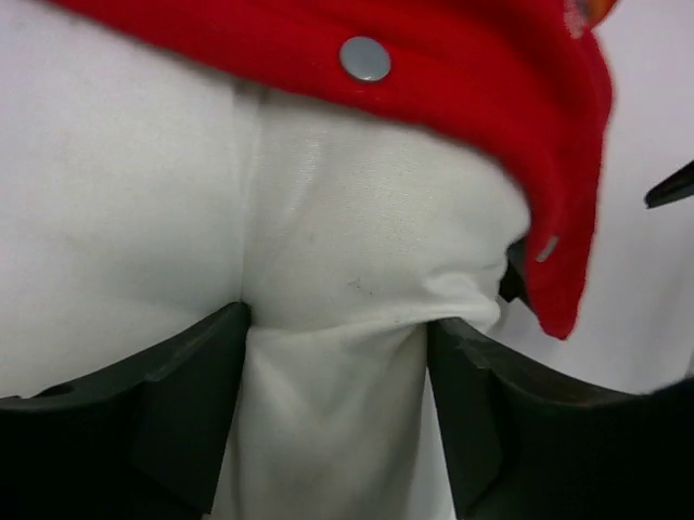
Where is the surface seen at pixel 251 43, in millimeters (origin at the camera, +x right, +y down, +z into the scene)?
(-30, -66, 124)

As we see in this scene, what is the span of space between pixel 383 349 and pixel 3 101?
131 millimetres

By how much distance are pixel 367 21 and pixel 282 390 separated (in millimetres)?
119

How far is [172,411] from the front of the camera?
0.089 metres

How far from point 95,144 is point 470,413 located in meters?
0.125

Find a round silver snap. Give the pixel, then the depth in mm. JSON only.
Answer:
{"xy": [365, 56], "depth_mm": 128}

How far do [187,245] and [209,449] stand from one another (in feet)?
0.194

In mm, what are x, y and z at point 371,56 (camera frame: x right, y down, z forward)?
(6, -64, 129)

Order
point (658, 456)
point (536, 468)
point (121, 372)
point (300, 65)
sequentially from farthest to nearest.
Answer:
point (300, 65), point (121, 372), point (536, 468), point (658, 456)

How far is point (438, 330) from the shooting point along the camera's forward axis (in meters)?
0.123

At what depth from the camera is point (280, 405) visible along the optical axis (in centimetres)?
12.6

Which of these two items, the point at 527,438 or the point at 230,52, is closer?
the point at 527,438

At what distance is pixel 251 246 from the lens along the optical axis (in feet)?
0.443

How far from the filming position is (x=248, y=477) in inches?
5.00

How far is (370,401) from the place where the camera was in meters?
0.130

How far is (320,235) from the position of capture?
0.414 feet

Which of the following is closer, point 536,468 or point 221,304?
point 536,468

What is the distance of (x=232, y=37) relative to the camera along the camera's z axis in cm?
12.4
